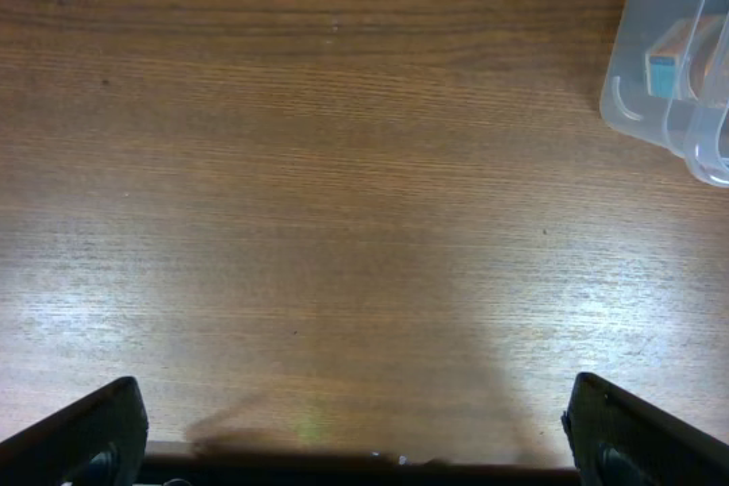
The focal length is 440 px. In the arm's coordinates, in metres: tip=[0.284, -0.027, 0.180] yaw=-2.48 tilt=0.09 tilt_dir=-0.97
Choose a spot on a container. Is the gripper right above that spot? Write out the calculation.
Container: pixel (697, 93)
Where the gripper would land: (358, 188)
Error right in the picture ≈ 0.129 m
Error up in the picture ≈ 0.061 m
Picture right, in the arm's axes = (cos(yaw), sin(yaw)) = (cos(-2.48), sin(-2.48)) = (-0.789, -0.614)
Picture up, in the arm's axes = (-sin(yaw), cos(yaw)) = (0.614, -0.789)
Move = error right · picture right + error up · picture up = 0.129 · (-0.789, -0.614) + 0.061 · (0.614, -0.789) = (-0.064, -0.127) m
Goal = tip + move = (0.284, -0.027) + (-0.064, -0.127) = (0.220, -0.154) m
Distance to move = √((-0.064)² + (-0.127)²) = 0.142 m
Lined up (within 0.02 m)? 0.142 ≥ 0.02, so no
